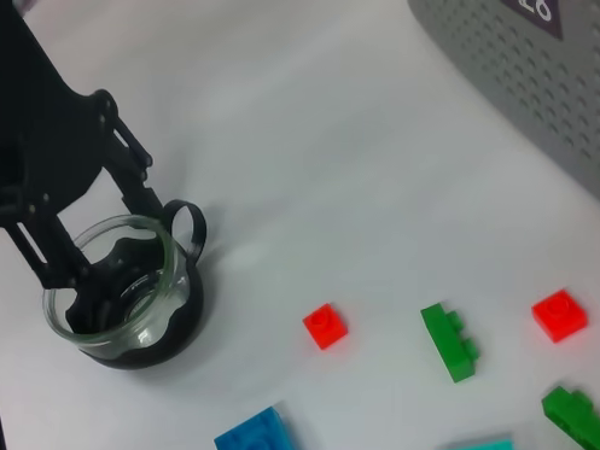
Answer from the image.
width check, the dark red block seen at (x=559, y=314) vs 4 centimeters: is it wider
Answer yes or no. No
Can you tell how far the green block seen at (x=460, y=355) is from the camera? It's roughly 30.8 centimeters from the lens.
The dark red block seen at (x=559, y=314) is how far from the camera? Approximately 30.4 centimeters.
